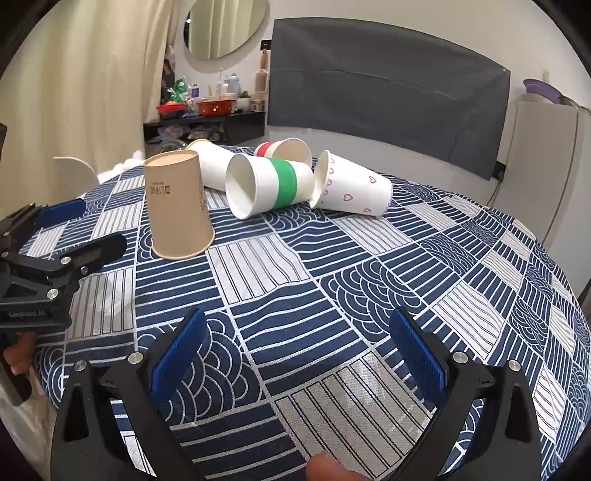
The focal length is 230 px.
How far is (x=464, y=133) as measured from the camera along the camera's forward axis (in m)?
0.706

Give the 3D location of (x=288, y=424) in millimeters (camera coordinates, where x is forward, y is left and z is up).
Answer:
(91, 3, -93)

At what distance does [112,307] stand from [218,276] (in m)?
0.097

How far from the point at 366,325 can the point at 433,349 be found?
8.1 cm

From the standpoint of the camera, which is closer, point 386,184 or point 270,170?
point 270,170

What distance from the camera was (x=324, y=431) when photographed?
89 mm

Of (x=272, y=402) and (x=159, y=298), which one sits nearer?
(x=272, y=402)

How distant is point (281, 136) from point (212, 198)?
0.912 meters

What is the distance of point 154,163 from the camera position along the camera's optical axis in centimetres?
15.2

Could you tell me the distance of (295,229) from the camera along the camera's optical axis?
242 mm

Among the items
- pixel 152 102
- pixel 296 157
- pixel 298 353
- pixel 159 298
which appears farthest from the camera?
pixel 152 102

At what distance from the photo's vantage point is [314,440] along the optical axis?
0.277 ft

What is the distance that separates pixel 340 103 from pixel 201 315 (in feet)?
3.420

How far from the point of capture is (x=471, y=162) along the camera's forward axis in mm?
759

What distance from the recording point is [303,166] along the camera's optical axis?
26.2cm

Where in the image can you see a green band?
(285, 184)

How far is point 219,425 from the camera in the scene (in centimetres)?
8.6

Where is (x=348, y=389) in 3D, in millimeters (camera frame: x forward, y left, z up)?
(110, -31, -83)
